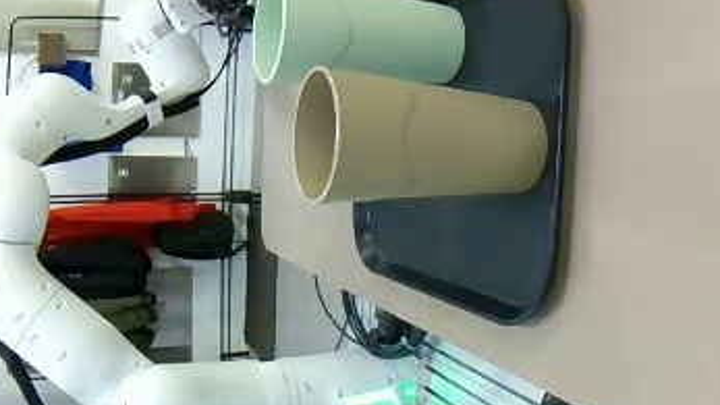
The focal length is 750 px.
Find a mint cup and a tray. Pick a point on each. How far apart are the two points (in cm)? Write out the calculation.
Mint cup: at (357, 28), depth ≈ 53.9 cm
Tray: at (513, 262), depth ≈ 54.6 cm
Offset in the image plane ≈ 20.9 cm
Depth offset = 54.6 - 53.9 = 0.7 cm
Total distance = sqrt(offset in the image plane^2 + depth offset^2) = sqrt(20.9^2 + 0.7^2) = 20.9 cm
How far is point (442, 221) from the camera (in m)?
0.64
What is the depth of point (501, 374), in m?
0.83
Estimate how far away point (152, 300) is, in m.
4.08
